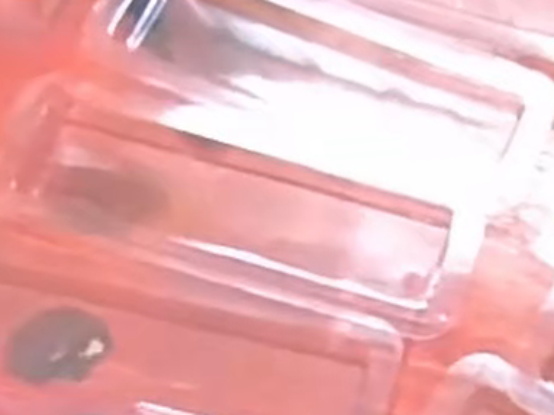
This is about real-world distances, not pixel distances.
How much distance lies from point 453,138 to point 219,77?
7.2 centimetres

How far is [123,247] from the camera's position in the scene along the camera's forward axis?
0.316 m

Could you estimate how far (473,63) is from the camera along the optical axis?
32.2cm

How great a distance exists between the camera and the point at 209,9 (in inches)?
13.31

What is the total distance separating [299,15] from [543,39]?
0.074 meters

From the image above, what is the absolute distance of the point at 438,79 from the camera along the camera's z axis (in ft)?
1.059

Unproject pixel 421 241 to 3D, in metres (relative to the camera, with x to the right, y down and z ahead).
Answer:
(0.040, 0.010, 0.305)

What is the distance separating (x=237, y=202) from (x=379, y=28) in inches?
2.73

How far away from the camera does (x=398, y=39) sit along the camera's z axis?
32.9 cm

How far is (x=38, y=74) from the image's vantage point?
33.4 centimetres

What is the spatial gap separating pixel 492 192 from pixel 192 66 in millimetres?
97

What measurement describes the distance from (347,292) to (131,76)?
9.1cm

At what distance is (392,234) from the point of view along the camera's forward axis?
0.308m

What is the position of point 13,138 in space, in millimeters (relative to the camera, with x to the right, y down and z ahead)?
(-74, -20, 328)

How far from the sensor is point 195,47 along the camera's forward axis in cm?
33.4

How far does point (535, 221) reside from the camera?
0.984 feet

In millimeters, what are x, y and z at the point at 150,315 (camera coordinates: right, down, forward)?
(-34, 30, 310)

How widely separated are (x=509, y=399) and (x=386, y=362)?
3.4cm
